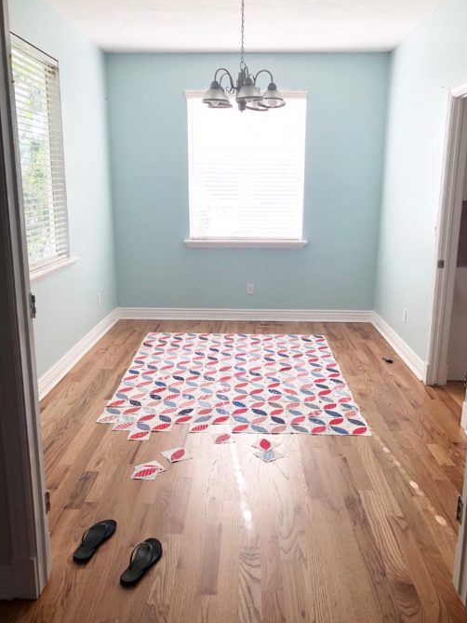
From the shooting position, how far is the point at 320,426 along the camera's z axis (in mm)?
3361

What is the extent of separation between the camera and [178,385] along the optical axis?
399 cm

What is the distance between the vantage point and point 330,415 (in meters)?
3.51

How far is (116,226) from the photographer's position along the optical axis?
5.73m

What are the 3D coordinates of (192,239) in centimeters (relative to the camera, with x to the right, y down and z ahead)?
(-42, -73, 574)

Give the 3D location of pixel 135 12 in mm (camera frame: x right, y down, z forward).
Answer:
(-711, -2164, 4071)

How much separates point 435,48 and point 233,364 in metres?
2.73

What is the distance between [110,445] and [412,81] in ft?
12.0

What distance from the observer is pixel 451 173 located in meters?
3.69

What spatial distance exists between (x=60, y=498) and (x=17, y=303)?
1207 mm

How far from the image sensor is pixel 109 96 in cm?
545

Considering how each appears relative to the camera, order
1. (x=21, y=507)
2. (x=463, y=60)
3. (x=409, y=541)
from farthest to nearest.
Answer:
(x=463, y=60) → (x=409, y=541) → (x=21, y=507)

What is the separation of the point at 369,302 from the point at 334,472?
328 centimetres

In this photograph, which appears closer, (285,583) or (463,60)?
(285,583)

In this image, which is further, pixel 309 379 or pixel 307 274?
pixel 307 274

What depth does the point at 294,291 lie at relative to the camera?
19.1 feet

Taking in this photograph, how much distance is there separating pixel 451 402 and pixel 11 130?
3.14 metres

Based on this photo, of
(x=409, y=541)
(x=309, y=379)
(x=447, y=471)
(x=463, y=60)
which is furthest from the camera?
(x=309, y=379)

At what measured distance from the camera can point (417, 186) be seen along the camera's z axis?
4.39m

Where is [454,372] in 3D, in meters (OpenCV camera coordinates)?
(1.62, 0.44, 4.09)

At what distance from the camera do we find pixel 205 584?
6.64ft

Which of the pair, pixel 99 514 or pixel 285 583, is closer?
pixel 285 583

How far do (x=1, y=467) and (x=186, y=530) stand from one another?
33.1 inches
